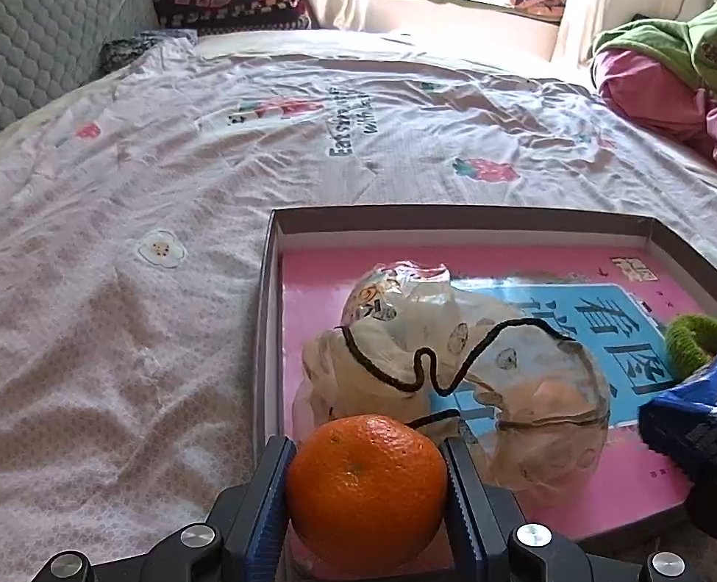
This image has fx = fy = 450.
Estimate depth: pixel <689, 469>.
Approximately 0.094 m
How much distance separates the camera from pixel <714, 183>?
Approximately 0.572 m
Depth check: which is nearer the camera, pixel <665, 60> or pixel <372, 227>?
Pixel <372, 227>
Work out how far pixel <298, 320> is from the camera's viewpoint.
Approximately 0.236 m
